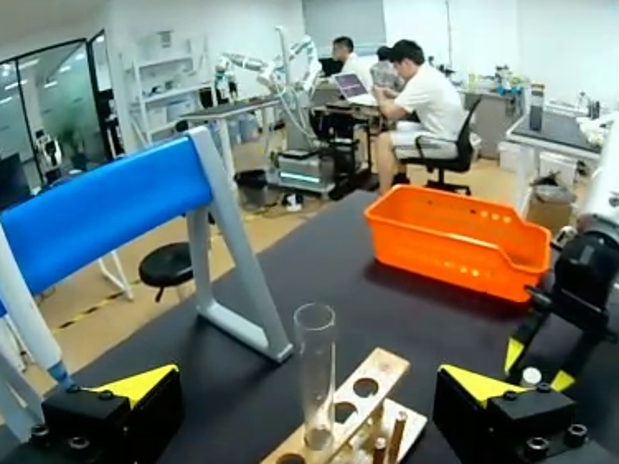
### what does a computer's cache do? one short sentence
It keeps frequently used data close at hand so it can be accessed faster.

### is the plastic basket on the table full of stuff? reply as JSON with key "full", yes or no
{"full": "no"}

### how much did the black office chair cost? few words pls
Can't tell from the photo.

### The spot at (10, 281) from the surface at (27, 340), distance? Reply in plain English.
The estimated distance from the surface at (27, 340) to the spot at (10, 281) is 4.4 centimeters.

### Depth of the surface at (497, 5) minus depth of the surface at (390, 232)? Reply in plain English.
The surface at (497, 5) sits deeper in the scene than the surface at (390, 232), by 299.4 centimeters.

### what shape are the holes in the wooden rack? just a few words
Round.

